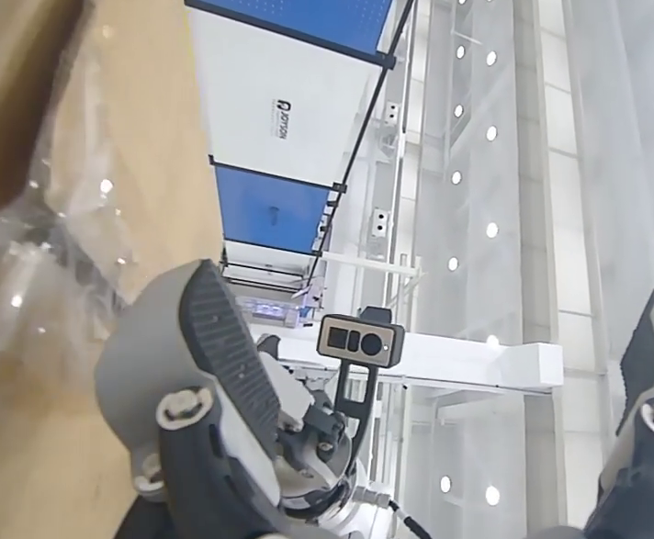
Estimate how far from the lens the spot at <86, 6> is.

Approximately 0.118 meters.

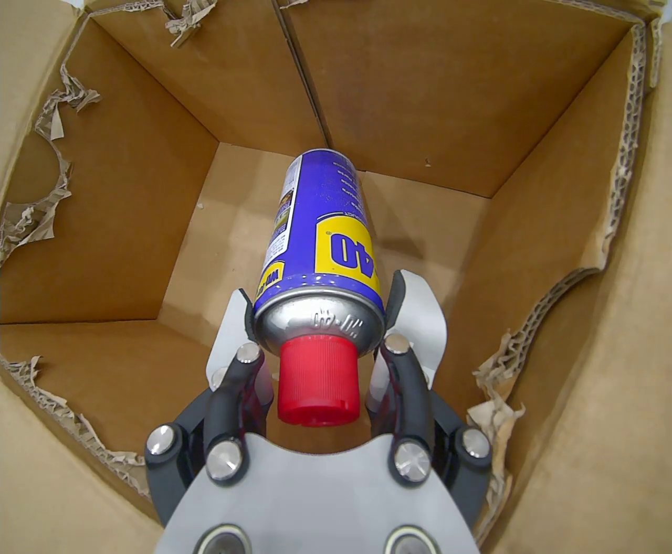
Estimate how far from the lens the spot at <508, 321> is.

Approximately 0.118 meters.

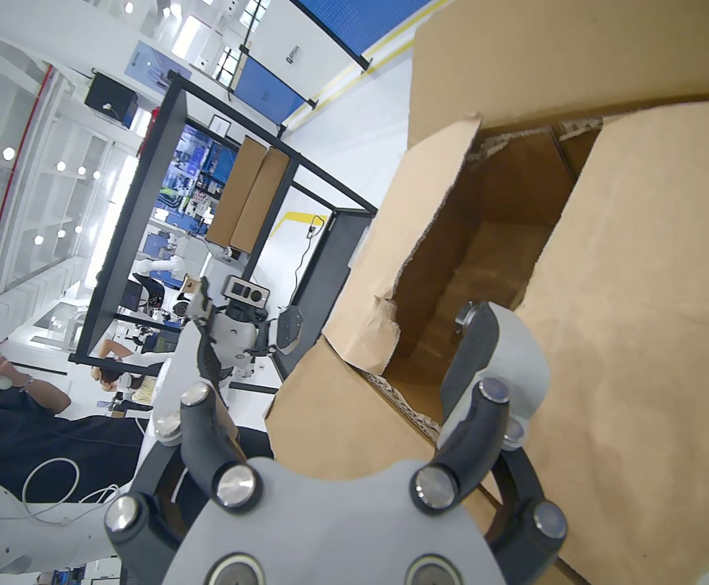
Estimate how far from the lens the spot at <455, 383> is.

Approximately 0.090 meters.

